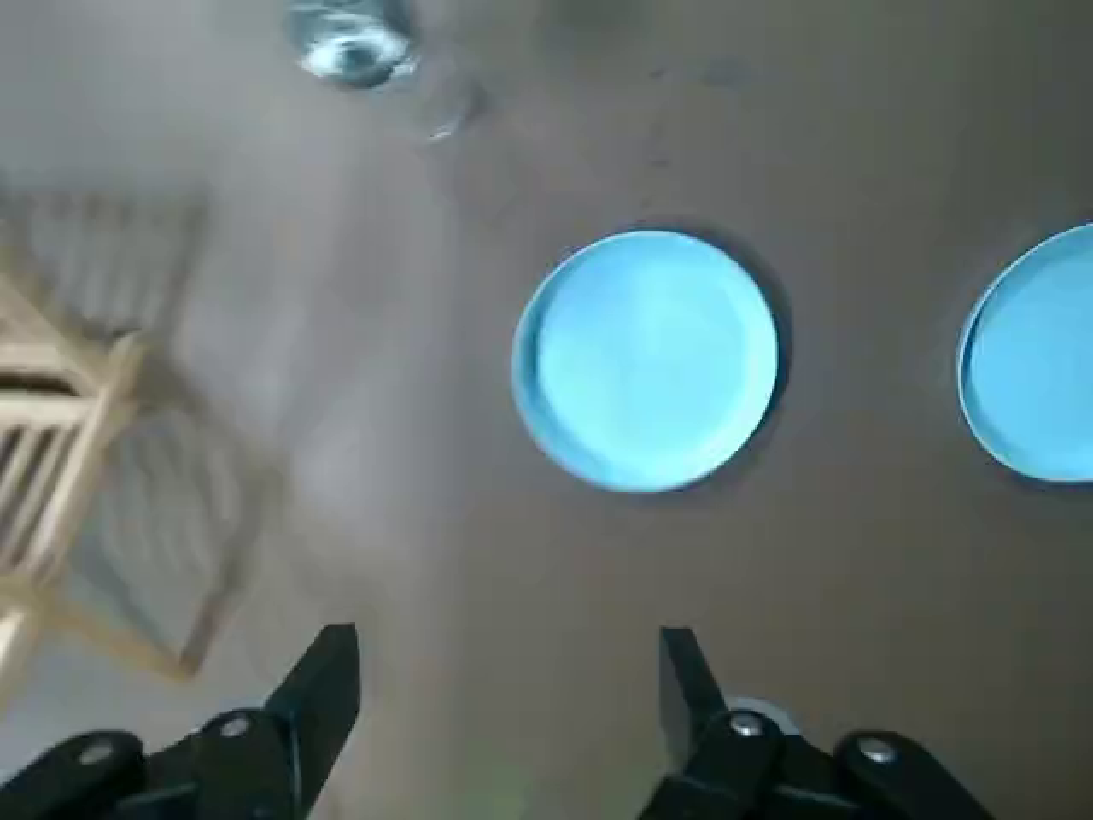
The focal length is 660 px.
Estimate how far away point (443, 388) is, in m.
0.493
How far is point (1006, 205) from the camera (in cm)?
45.1
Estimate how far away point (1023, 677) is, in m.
0.544
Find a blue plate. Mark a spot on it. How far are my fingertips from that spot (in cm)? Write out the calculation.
Where the fingertips would meet: at (512, 644), depth: about 15.6 cm
Blue plate: at (646, 342), depth: about 48.0 cm
Forward = object depth - fingertip depth = 48.0 - 15.6 = 32.4 cm
Right of the fingertips: about 7.9 cm
Down from the fingertips: about -10.6 cm
Distance = sqrt(forward^2 + right^2 + down^2) = sqrt(32.4^2 + 7.9^2 + (-10.6)^2) = 35.0 cm
